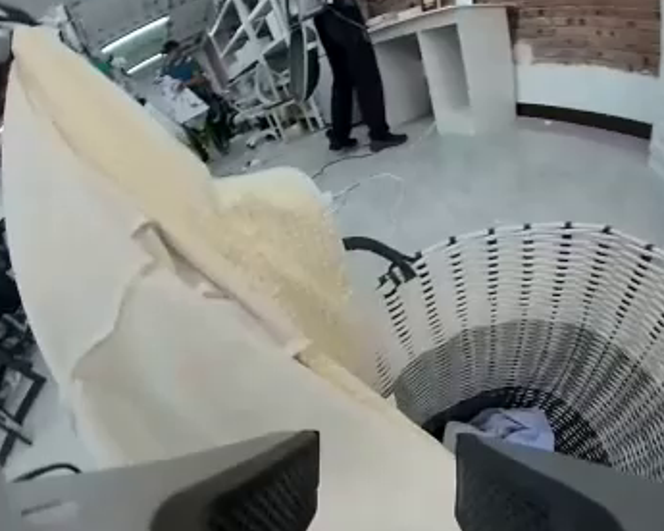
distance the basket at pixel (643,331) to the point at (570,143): 1477 millimeters.
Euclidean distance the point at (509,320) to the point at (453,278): 111 millimeters.
